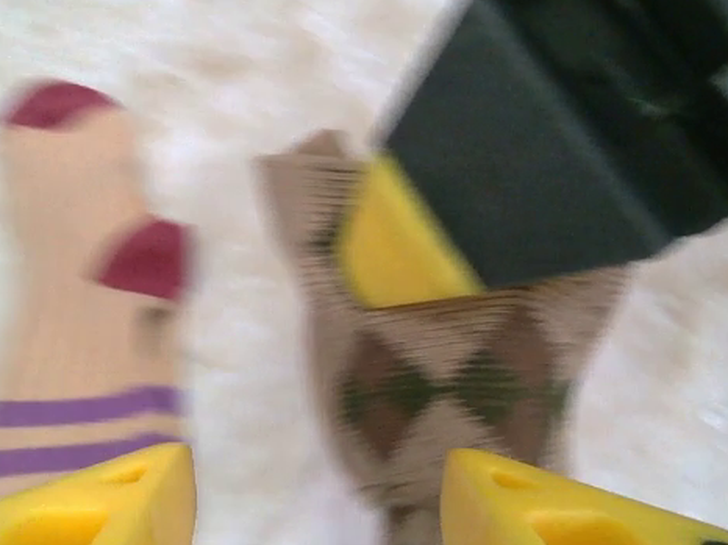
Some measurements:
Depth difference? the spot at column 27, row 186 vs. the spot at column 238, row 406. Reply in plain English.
Estimated 6.3 centimetres.
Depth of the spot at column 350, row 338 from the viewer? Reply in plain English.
Depth: 14.6 centimetres.
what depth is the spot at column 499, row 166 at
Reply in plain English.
Close to 11.2 centimetres.
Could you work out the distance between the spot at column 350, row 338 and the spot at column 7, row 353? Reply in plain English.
The distance is about 21.4 centimetres.
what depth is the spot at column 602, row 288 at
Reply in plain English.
13.7 centimetres.
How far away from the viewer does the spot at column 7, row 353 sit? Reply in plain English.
The camera is 27.9 centimetres from the spot at column 7, row 353.
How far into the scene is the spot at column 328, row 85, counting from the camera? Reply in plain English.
I'd say 40.3 centimetres.
